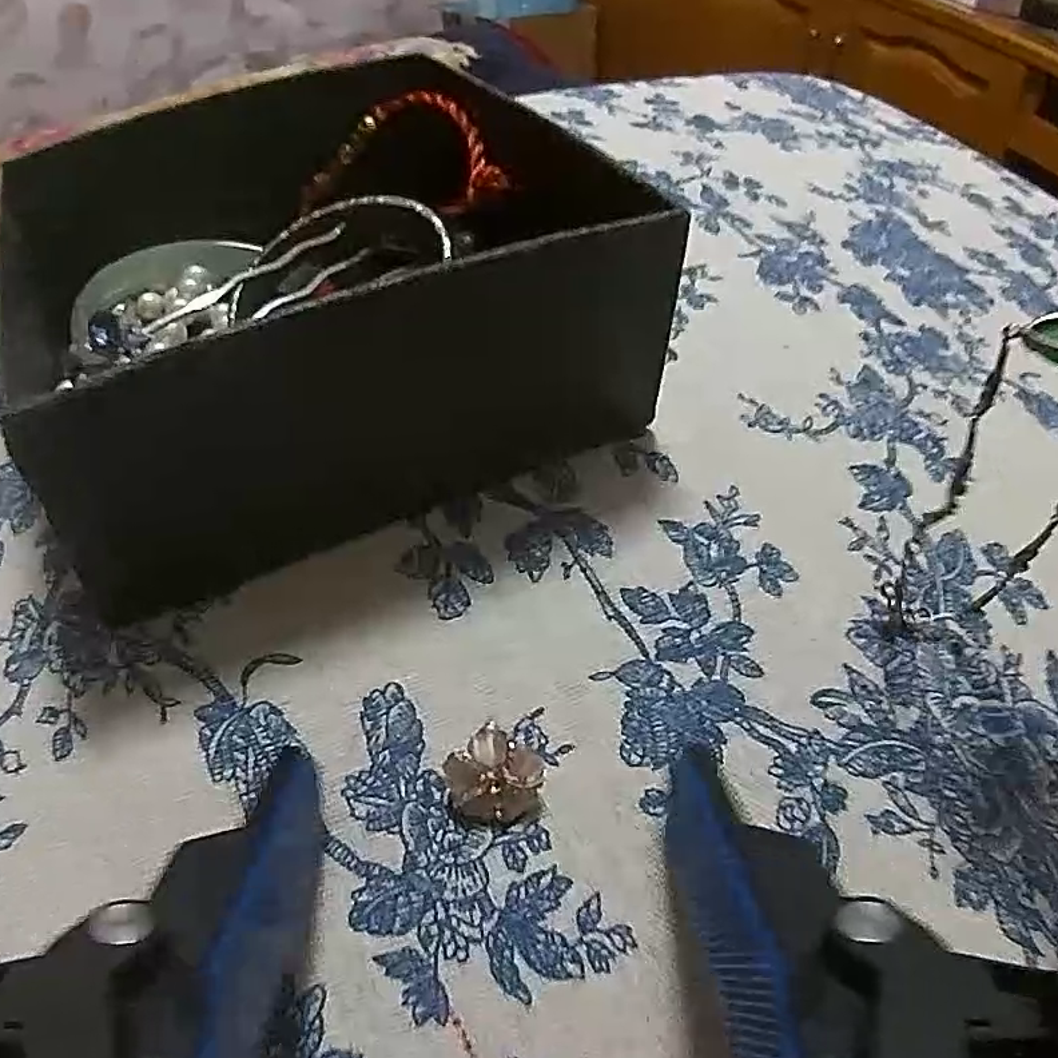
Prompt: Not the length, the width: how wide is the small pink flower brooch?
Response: 15mm

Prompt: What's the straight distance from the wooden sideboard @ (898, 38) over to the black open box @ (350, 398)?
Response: 1427mm

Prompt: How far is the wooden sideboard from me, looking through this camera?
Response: 1051mm

